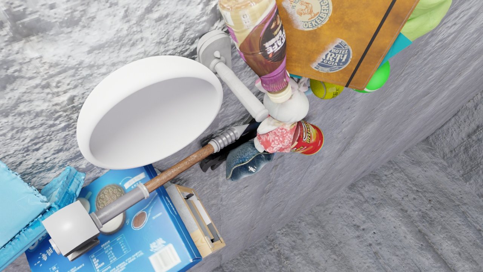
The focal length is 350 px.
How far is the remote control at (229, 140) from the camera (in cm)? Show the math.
Edges: (204, 159), (257, 122)
Physical size parallel to the image plane ≈ 12.6 cm
Size in pixels = sqrt((257 - 204)^2 + (159 - 122)^2) = 65 px
Depth = focal length * physical size / size in pixels = 350 * 12.6 / 65 = 67.8 cm
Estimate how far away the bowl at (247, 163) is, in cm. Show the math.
Edges: (228, 180), (274, 153)
Physical size parallel to the image plane ≈ 11.0 cm
Size in pixels = sqrt((274 - 228)^2 + (180 - 153)^2) = 53 px
Depth = focal length * physical size / size in pixels = 350 * 11.0 / 53 = 72.6 cm
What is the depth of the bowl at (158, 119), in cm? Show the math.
Edges: (78, 147), (217, 77)
Physical size parallel to the image plane ≈ 18.7 cm
Size in pixels = sqrt((217 - 78)^2 + (147 - 77)^2) = 156 px
Depth = focal length * physical size / size in pixels = 350 * 18.7 / 156 = 42.0 cm
